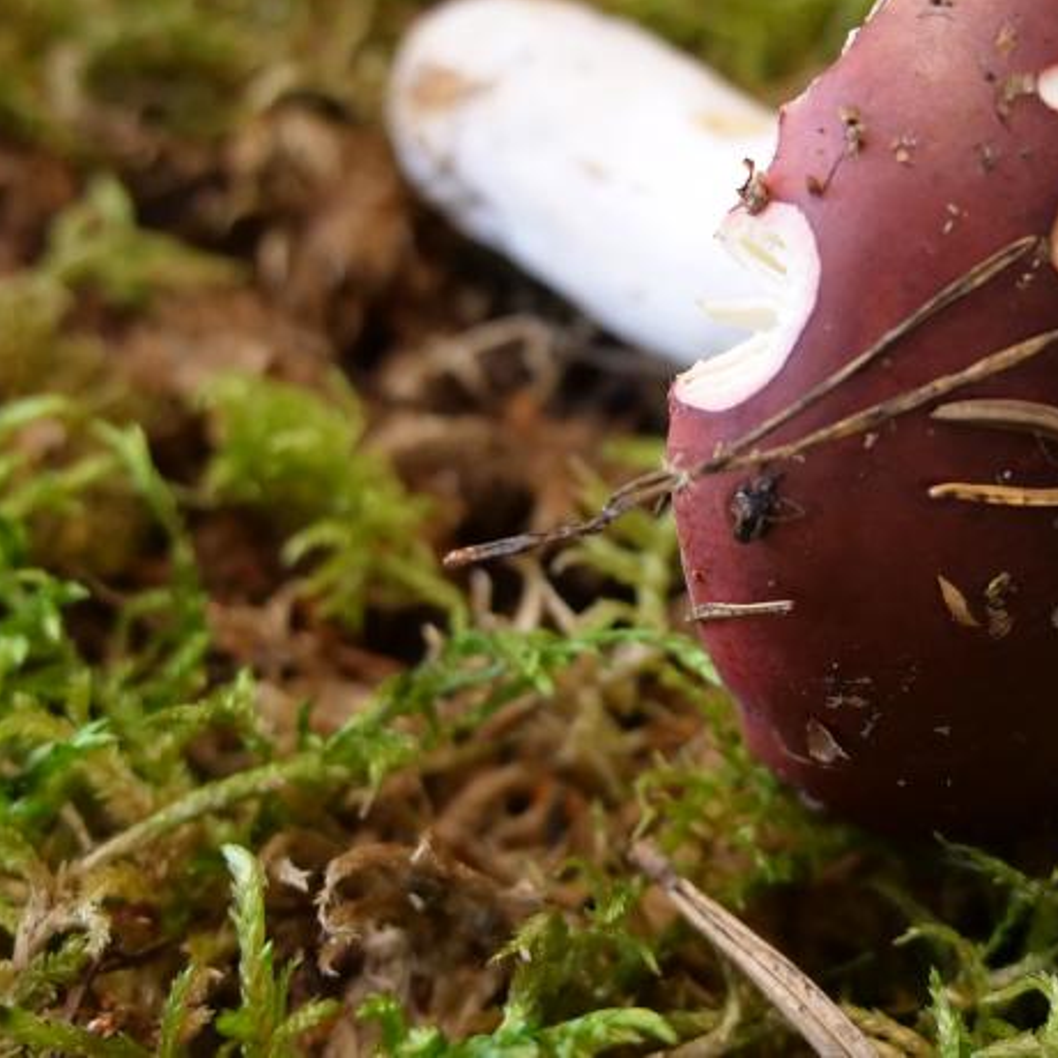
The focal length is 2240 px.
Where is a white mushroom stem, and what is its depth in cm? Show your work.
Location: (587, 162)
Endpoints: (422, 21), (799, 320)
Apparent size = √((799 − 422)² + (320 − 21)²) = 481 px
True size ≈ 4.1 cm
Distance = focal length × true size ÷ apparent size = 2240 × 4.1 ÷ 481 = 19.1 cm
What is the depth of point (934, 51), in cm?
13.4
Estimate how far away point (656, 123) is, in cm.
18.5
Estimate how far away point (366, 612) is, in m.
0.186
